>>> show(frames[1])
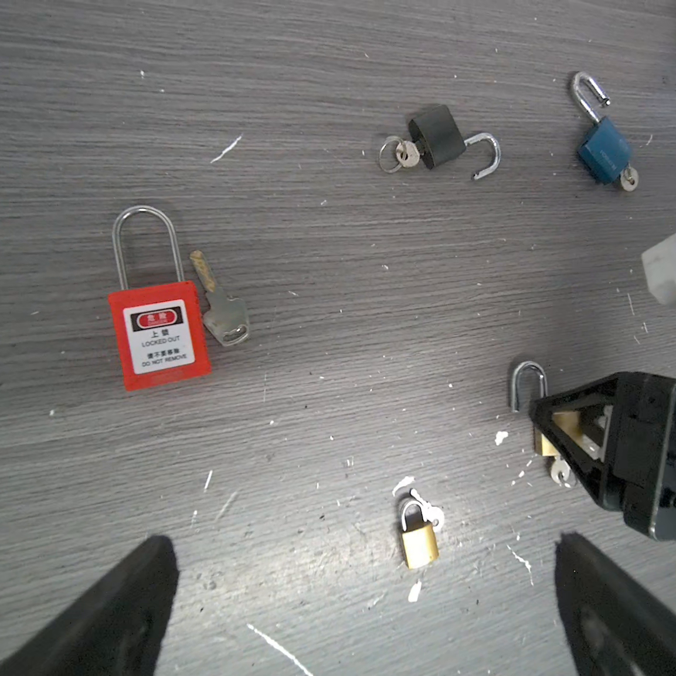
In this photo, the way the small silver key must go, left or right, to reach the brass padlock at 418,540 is right.
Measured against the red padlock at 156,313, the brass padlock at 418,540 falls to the right in the image.
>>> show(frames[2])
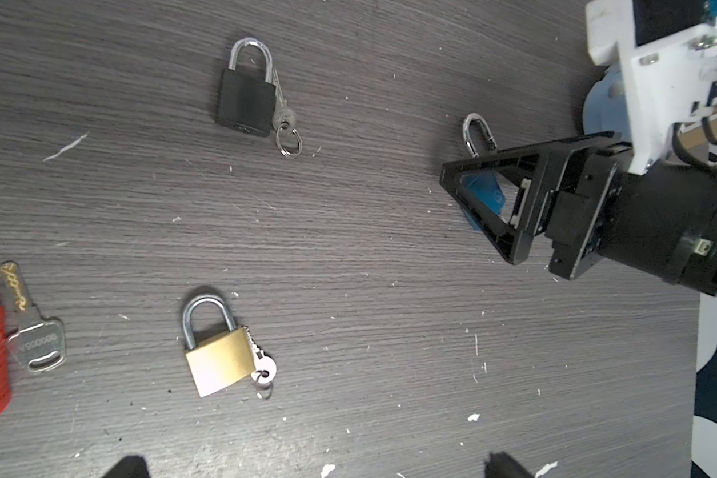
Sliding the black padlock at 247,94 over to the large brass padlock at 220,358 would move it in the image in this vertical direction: down.
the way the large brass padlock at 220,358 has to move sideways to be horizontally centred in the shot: right.
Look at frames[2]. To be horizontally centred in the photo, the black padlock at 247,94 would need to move right.
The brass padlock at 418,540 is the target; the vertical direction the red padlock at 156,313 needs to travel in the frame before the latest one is down.
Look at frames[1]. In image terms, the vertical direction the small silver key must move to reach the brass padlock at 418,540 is down.
